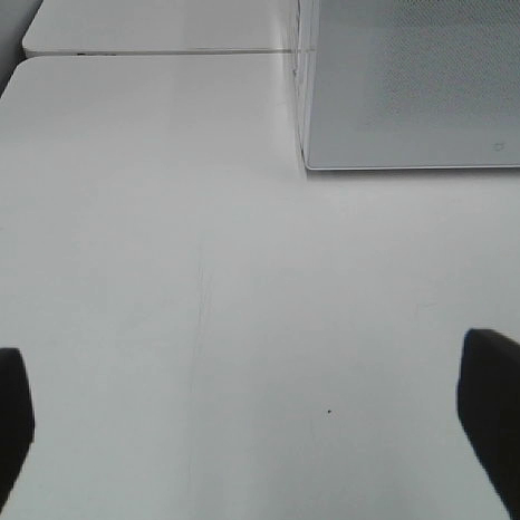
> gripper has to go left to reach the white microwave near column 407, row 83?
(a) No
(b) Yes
(a)
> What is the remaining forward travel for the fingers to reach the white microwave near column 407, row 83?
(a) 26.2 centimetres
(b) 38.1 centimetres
(b)
